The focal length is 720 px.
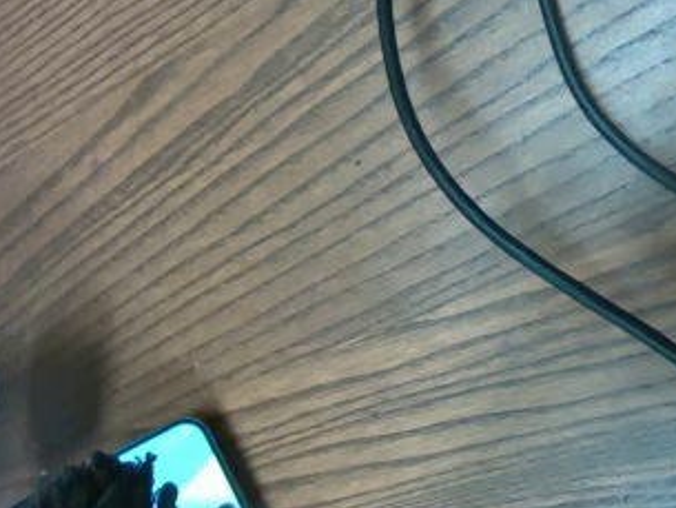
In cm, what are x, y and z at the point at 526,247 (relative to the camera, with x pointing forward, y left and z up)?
(21.9, -5.9, 0.2)

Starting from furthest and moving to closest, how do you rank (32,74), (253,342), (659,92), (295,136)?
1. (32,74)
2. (253,342)
3. (295,136)
4. (659,92)

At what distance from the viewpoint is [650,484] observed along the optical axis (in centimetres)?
21.3

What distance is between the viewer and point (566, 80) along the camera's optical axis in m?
0.204

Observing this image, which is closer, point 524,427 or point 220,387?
point 524,427

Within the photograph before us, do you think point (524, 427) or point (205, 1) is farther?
point (205, 1)

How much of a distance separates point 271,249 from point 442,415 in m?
0.084

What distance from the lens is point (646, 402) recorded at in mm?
210

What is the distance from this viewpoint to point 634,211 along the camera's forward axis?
0.664 feet

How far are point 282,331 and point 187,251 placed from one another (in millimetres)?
48

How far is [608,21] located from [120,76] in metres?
0.180

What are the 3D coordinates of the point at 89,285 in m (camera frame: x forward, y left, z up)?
(0.307, 0.098, -0.012)

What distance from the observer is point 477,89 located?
21.9cm

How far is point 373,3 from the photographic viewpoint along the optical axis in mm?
231

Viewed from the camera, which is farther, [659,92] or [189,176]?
[189,176]

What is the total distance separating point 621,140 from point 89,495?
17.0cm

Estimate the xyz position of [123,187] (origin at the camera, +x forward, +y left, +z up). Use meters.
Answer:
(0.291, 0.081, 0.026)

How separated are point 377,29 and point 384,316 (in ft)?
0.311

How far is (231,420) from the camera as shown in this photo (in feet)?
0.934

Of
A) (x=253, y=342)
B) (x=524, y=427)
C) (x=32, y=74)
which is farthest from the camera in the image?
(x=32, y=74)

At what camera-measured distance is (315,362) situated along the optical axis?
0.862ft

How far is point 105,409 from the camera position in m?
0.314
